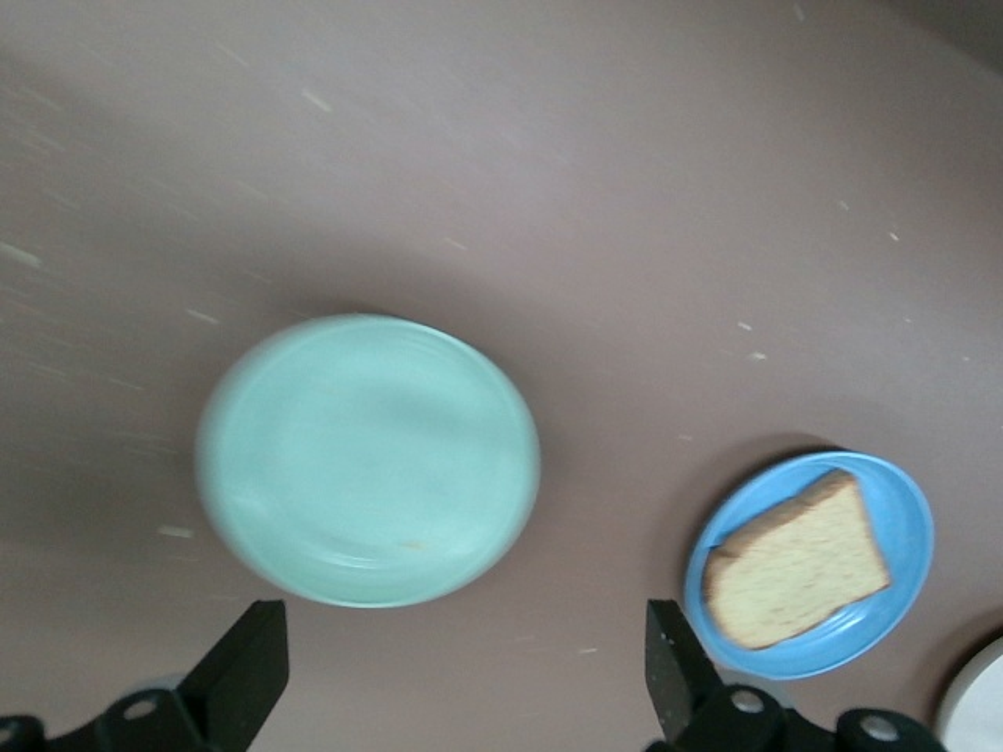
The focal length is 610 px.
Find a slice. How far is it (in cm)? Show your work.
Location: (793, 560)
Edges: (710, 613), (869, 523)
Apparent size = sqrt((869 - 710)^2 + (613 - 523)^2) = 183 px
Physical size ≈ 13.9 cm
Depth = focal length * physical size / apparent size = 610 * 13.9 / 183 = 46.3 cm
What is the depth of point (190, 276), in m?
0.354
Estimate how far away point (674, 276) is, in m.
0.399
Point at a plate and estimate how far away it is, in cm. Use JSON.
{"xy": [905, 517], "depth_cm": 47.0}
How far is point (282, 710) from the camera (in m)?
0.454
